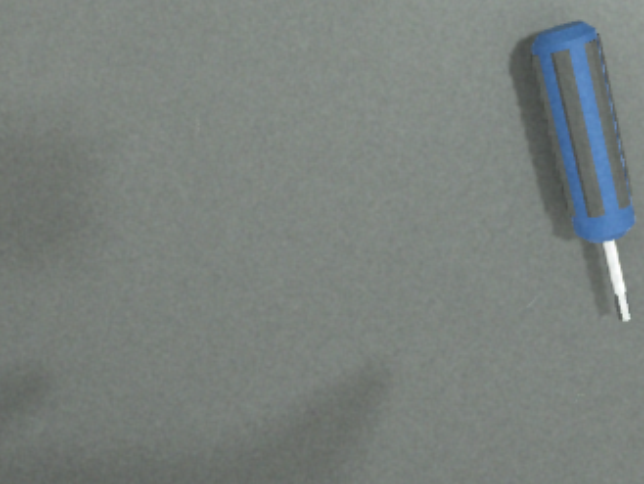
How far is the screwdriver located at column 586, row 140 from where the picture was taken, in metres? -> The distance from the camera to the screwdriver located at column 586, row 140 is 0.22 m.
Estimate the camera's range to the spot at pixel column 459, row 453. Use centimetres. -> The estimated depth of the spot at pixel column 459, row 453 from the camera is 28 cm.
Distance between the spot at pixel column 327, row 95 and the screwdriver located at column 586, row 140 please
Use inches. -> The distance separating the spot at pixel column 327, row 95 and the screwdriver located at column 586, row 140 is roughly 3 in.
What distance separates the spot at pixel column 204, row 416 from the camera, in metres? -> The range from the camera to the spot at pixel column 204, row 416 is 0.28 m.
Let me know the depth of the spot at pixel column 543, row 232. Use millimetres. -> The distance between the lens and the spot at pixel column 543, row 232 is 249 mm.
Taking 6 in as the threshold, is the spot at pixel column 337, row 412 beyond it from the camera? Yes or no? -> yes
